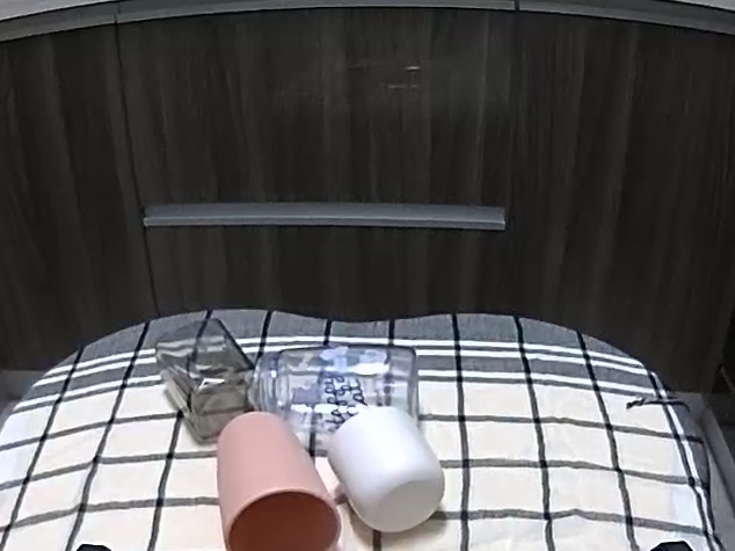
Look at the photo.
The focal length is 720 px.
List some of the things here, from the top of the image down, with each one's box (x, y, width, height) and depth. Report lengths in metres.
- clear glass jar: [249, 345, 171, 100]; 0.531 m
- white cup: [328, 406, 117, 128]; 0.460 m

